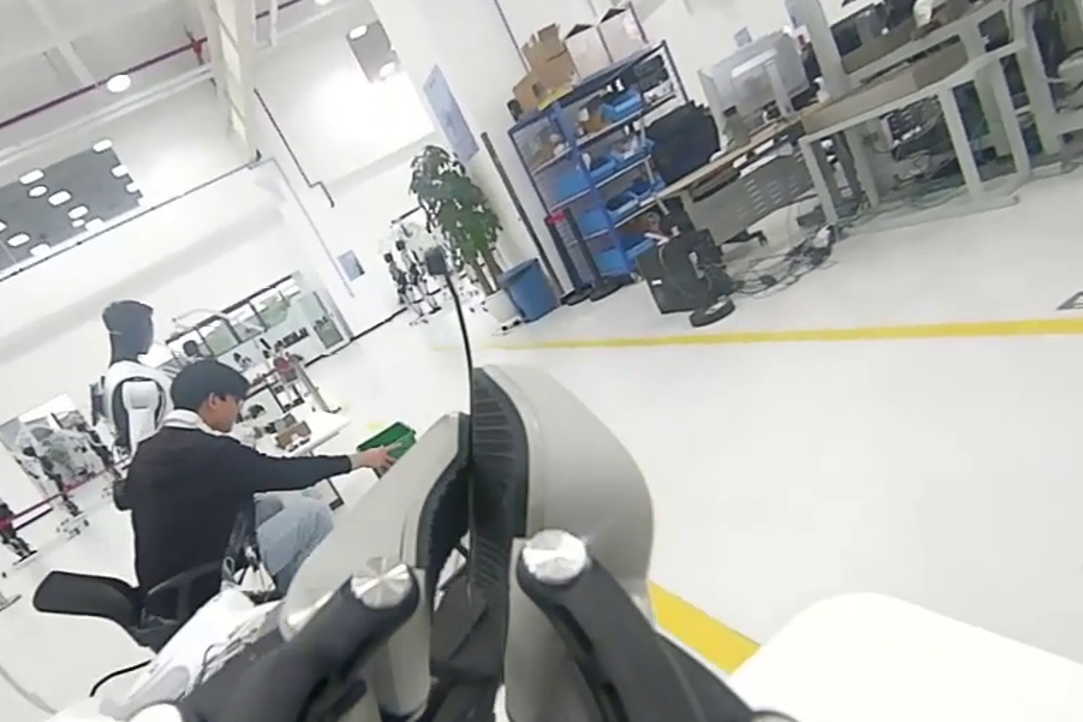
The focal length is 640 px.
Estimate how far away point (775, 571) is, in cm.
156.0
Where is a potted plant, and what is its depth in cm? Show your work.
Pixel: (451, 206)
Opposite edges: (423, 152), (499, 282)
Apparent span = sqrt((499 - 423)^2 + (282 - 152)^2) = 151 px
Physical span: about 133.6 cm
Distance from the camera = focal length * physical span / apparent span = 640 * 133.6 / 151 = 566.3 cm
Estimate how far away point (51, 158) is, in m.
6.47
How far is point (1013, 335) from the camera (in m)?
1.95
